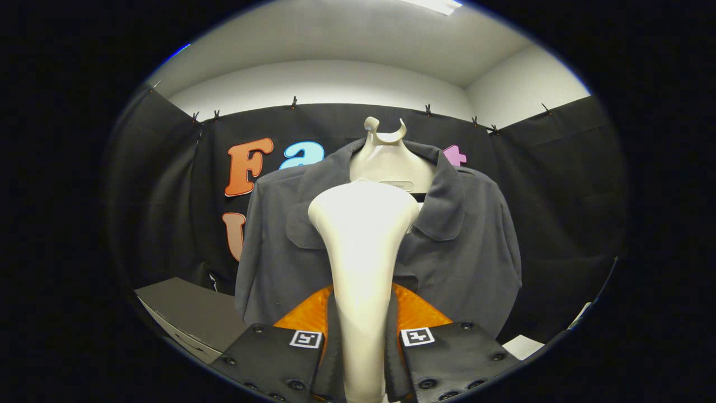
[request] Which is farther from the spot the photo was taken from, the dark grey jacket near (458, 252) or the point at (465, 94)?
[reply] The point at (465, 94)
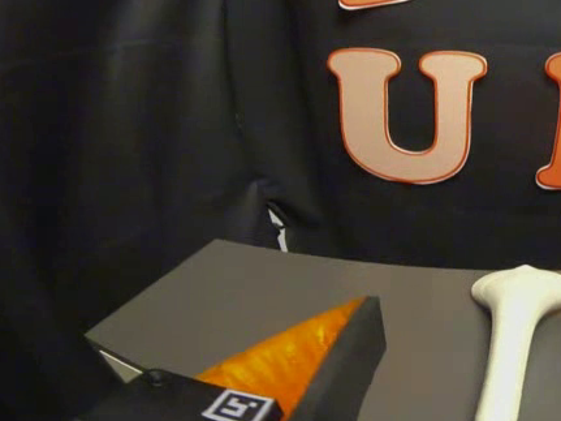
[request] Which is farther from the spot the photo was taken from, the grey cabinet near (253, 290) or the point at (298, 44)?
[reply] The point at (298, 44)
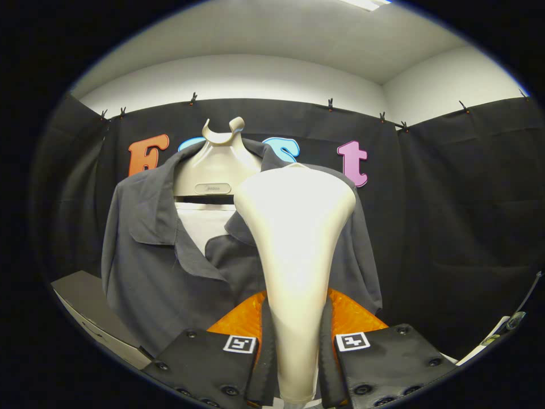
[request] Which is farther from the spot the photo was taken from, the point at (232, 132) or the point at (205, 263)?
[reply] The point at (232, 132)
